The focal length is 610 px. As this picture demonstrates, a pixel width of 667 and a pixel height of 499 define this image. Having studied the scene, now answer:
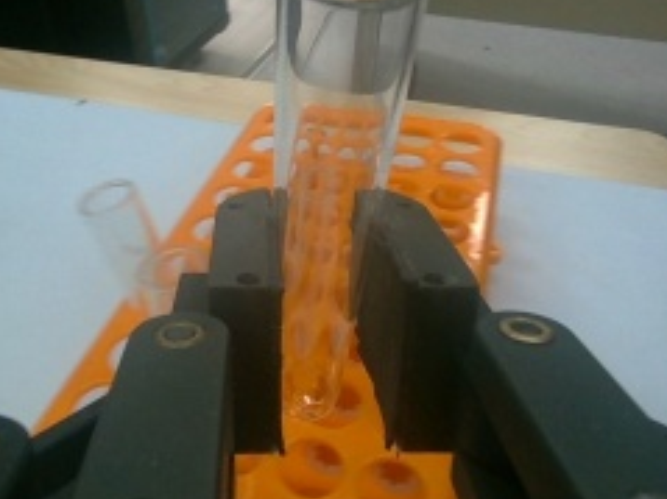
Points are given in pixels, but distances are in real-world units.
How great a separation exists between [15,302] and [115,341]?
110mm

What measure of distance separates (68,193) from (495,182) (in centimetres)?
23.5

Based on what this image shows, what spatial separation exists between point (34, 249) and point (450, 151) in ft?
0.712

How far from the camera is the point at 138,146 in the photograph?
379 millimetres

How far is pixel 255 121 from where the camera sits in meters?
0.311

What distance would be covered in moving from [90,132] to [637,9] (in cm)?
131.9

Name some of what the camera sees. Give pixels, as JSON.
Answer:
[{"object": "clear glass test tube", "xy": [339, 151]}]

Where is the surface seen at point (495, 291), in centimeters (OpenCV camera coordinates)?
(7.5, 2.0, 29.4)

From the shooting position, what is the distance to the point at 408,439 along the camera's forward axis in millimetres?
86

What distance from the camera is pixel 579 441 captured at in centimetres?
5.8

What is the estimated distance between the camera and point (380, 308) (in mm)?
88

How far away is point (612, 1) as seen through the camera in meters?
1.348

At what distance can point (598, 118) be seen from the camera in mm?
1801

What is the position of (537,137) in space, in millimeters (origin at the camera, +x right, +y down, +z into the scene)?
(138, -76, 429)

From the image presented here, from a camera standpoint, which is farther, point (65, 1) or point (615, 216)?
point (65, 1)

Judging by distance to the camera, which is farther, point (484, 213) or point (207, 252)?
point (484, 213)

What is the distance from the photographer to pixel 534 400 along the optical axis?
0.209 feet

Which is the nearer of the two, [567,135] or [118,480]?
[118,480]
